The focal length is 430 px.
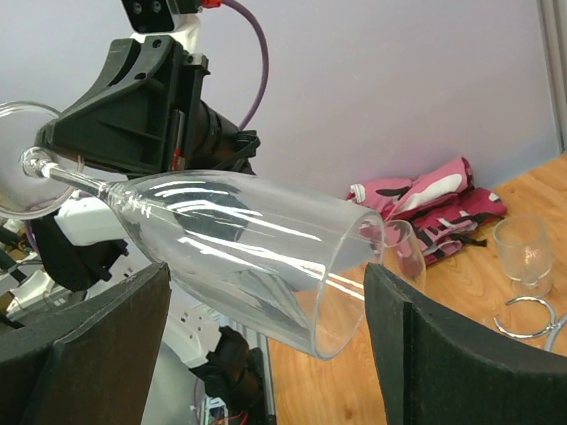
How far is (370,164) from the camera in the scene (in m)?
0.88

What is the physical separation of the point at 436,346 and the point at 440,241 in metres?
0.74

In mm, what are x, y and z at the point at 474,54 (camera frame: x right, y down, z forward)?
(355, -294, 798)

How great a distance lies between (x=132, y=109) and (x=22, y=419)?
0.857 ft

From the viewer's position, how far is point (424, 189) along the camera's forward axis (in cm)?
82.3

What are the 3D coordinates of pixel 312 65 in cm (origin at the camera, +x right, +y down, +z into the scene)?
(5.2, -26.5, 77.6)

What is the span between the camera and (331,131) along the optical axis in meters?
0.84

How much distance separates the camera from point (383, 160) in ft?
2.90

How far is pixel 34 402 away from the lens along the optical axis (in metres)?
0.07

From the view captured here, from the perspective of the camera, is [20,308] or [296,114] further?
[20,308]

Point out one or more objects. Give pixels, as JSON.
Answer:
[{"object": "small clear glass", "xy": [523, 253]}]

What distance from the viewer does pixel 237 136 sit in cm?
41.4

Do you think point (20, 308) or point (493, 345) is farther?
point (20, 308)

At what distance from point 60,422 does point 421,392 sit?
0.07 m

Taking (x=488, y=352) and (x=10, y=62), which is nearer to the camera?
(x=488, y=352)

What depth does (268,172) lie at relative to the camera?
86.9 centimetres

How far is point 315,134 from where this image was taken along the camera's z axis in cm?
84.0

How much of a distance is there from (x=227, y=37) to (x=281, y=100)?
14.5 cm
